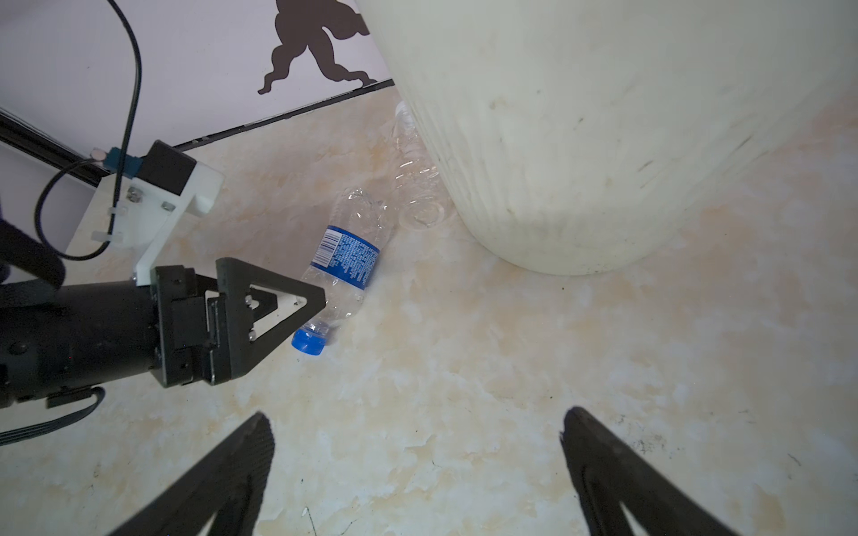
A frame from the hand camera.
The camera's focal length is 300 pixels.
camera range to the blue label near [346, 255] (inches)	11.1
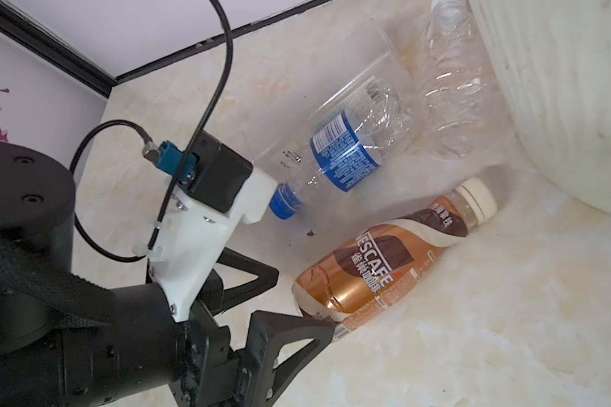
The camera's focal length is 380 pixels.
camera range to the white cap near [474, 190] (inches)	11.3
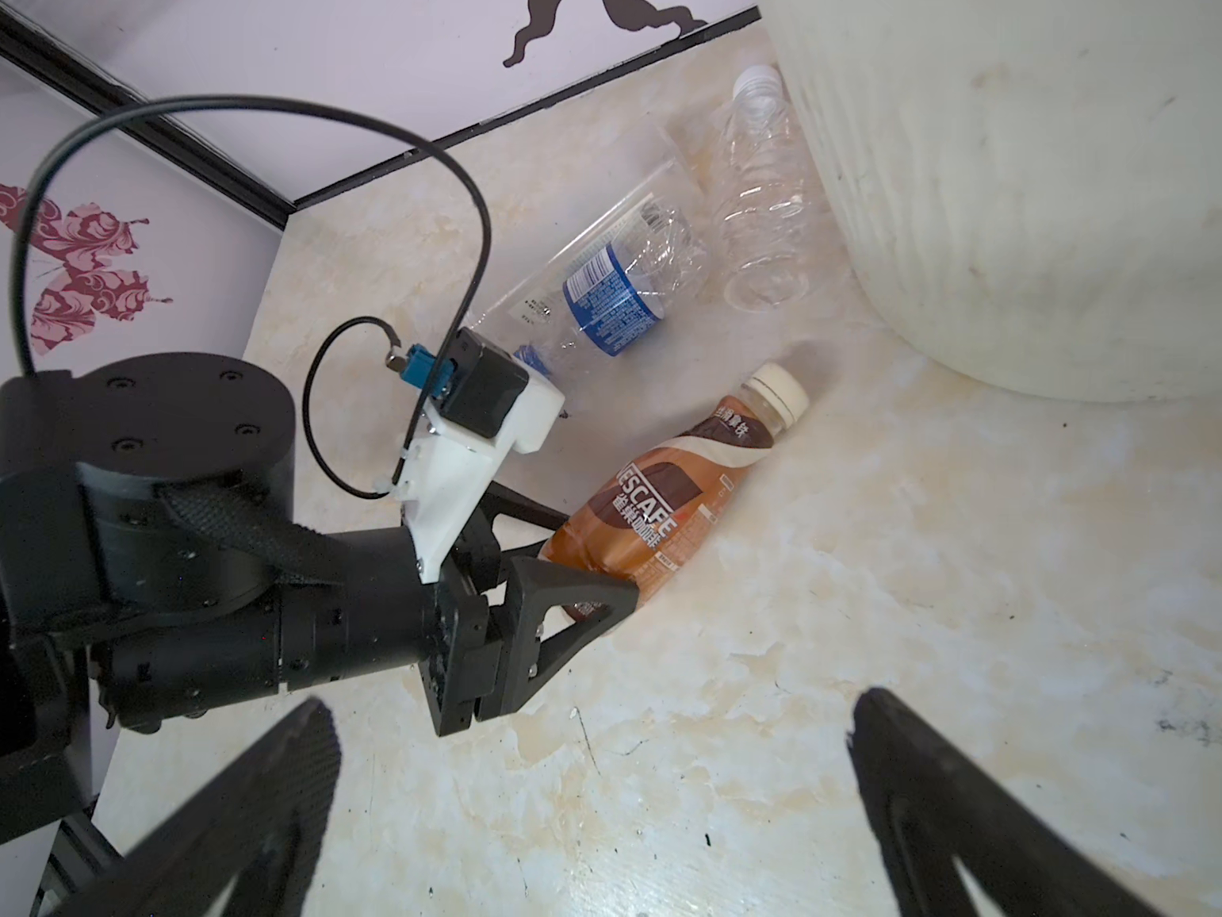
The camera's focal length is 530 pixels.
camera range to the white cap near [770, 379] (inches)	11.4
